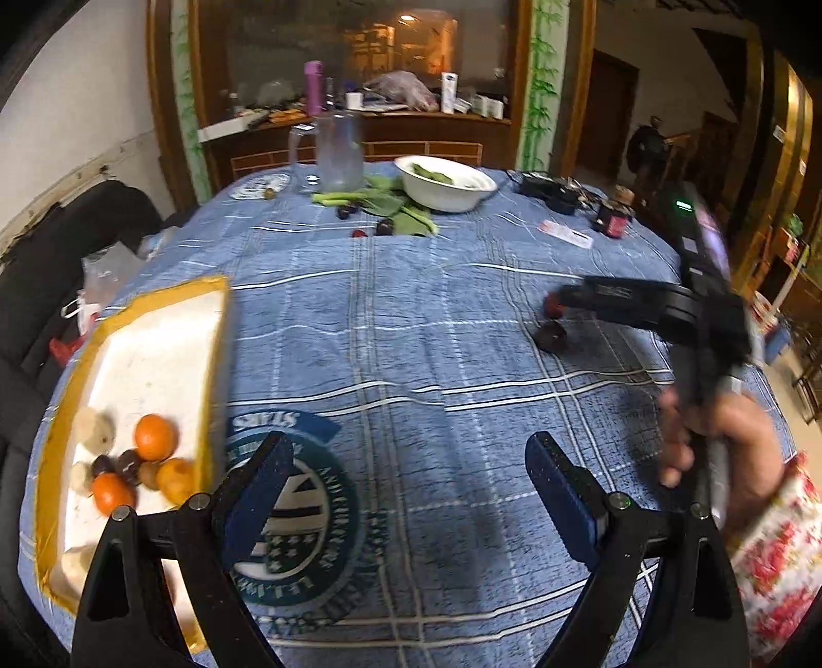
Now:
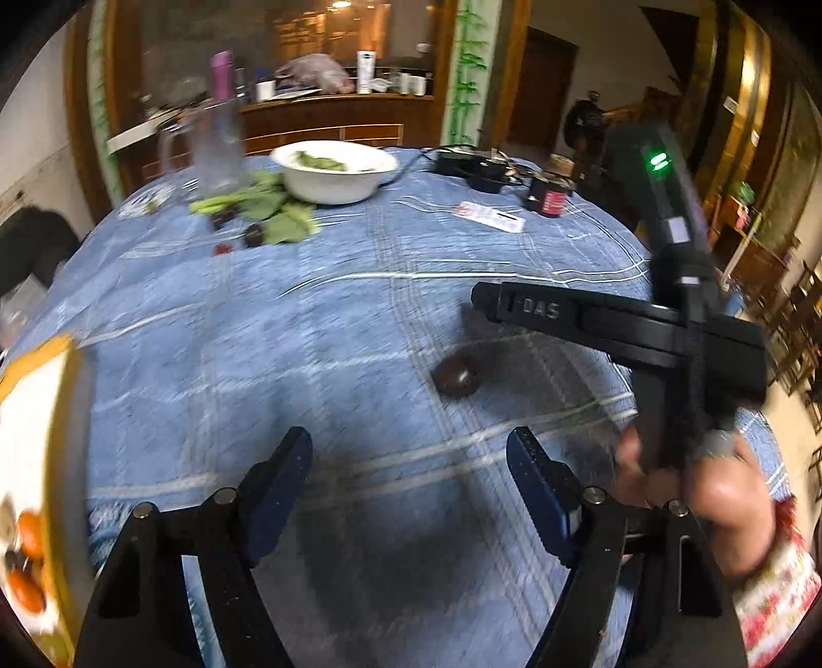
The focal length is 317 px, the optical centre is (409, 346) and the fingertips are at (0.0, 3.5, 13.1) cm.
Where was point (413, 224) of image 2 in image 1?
[511, 234]
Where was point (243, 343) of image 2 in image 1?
[395, 301]
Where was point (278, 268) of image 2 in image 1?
[413, 253]
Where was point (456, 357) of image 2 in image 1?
[549, 327]
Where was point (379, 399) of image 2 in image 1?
[499, 347]
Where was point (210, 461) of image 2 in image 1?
[376, 375]
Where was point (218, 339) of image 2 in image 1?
[374, 296]
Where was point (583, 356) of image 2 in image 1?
[635, 339]
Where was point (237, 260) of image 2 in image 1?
[377, 243]
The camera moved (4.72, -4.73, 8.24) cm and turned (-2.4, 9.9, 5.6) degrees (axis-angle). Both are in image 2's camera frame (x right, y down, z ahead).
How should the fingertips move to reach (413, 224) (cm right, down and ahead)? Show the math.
In image 1: (511, 234)
Lens distortion: too large to triangulate
Estimated depth ≈ 32.0 cm
Right of the camera ≈ 0.5 cm
Down from the camera ≈ -13.0 cm
From the fingertips = (right, down, depth) - fingertips = (0.5, -13.0, 32.0) - (0.0, 3.5, 13.1) = (0.5, -16.5, 18.9) cm
Between the fingers? no
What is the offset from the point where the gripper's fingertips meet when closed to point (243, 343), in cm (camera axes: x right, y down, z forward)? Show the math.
In image 1: (395, 301)
Lens distortion: too large to triangulate
Estimated depth ≈ 18.9 cm
Right of the camera ≈ -11.0 cm
Down from the camera ≈ -0.2 cm
From the fingertips = (right, down, depth) - fingertips = (-11.0, -0.2, 18.9) - (0.0, 3.5, 13.1) = (-11.0, -3.7, 5.8) cm
Between the fingers? no
